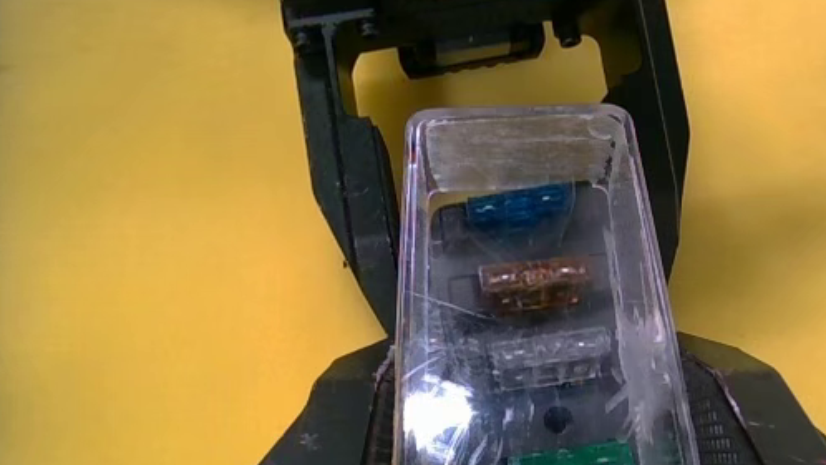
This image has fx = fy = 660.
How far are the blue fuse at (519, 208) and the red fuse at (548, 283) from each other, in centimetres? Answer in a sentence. In the real scene, the blue fuse at (519, 208) and the red fuse at (548, 283) are separated by 1.5 centimetres, point to point.
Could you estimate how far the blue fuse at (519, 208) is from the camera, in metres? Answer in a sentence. The depth of the blue fuse at (519, 208) is 0.110 metres.
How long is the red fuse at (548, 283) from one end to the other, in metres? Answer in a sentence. Taking its longest dimension, the red fuse at (548, 283) measures about 0.018 metres.
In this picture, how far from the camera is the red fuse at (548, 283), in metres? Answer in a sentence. The red fuse at (548, 283) lies at roughly 0.104 metres from the camera.
